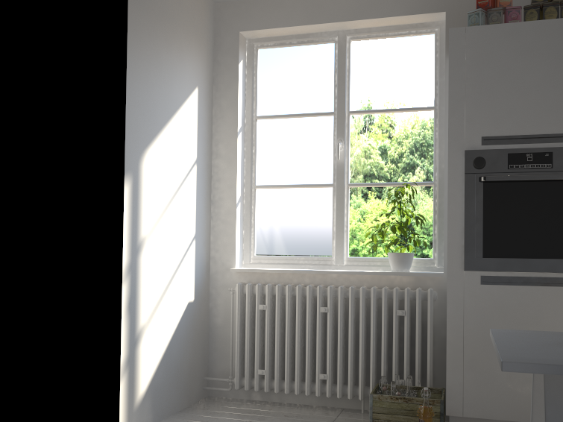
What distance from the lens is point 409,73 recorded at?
12662 millimetres

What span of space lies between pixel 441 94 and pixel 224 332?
2.01m

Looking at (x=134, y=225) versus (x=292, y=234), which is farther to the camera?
(x=292, y=234)

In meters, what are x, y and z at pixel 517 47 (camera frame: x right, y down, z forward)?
(1.17, -0.81, 3.39)

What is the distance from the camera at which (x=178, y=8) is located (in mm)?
3838

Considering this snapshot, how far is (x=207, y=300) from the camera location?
423 cm

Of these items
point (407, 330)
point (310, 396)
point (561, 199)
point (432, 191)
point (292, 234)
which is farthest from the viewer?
point (432, 191)

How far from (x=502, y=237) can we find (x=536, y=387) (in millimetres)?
1299

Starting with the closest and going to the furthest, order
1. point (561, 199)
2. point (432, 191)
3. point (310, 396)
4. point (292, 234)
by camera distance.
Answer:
point (561, 199)
point (310, 396)
point (292, 234)
point (432, 191)

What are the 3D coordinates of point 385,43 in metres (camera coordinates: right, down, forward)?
(1.93, -3.12, 12.62)

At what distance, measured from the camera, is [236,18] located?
14.3ft

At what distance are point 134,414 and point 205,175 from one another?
1.59 m

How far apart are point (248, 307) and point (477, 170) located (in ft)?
5.14

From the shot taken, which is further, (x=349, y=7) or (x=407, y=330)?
(x=349, y=7)

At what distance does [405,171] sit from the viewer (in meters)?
12.5

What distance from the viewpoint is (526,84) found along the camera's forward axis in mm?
3361

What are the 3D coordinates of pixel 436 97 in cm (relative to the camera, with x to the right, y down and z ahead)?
(95, -70, 415)

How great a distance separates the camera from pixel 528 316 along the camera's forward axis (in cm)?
328

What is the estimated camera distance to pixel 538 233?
330 cm

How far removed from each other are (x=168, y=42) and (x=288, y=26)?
35.7 inches

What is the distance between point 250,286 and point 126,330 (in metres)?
1.03

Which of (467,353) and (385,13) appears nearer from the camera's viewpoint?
(467,353)

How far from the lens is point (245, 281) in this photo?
4208 mm
